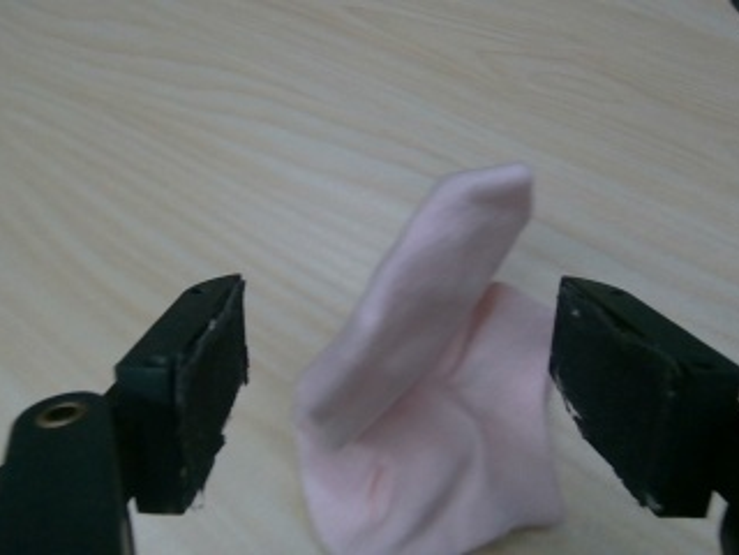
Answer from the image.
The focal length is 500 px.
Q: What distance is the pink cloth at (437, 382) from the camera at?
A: 6.5 in
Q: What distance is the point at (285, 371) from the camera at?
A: 6.8 in
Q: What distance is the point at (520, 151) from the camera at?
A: 7.8 in
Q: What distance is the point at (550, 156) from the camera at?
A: 7.7 in
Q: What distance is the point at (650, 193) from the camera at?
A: 7.2 in
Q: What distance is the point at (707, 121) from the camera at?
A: 7.5 in
